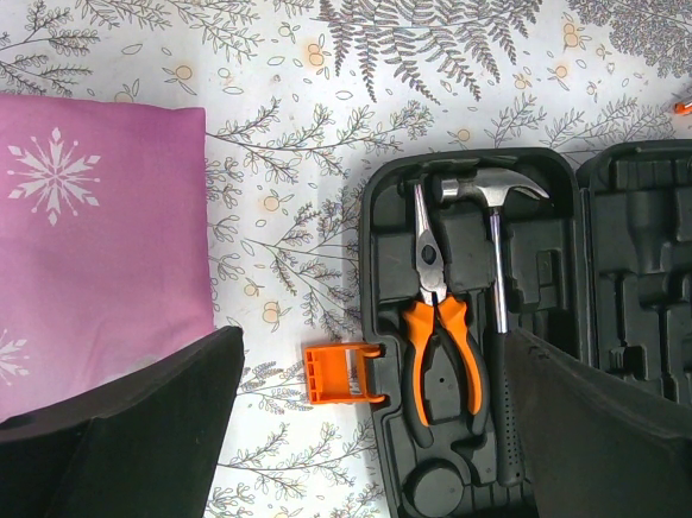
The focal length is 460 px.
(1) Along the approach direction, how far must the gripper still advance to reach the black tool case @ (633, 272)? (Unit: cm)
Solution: About 13 cm
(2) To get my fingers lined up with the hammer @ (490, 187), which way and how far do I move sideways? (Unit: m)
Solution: Right: 0.07 m
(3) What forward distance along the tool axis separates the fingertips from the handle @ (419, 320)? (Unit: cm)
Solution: About 8 cm
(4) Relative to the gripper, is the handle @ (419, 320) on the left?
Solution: No
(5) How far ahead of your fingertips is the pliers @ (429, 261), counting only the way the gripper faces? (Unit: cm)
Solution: About 11 cm
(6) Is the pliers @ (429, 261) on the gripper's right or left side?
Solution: Right
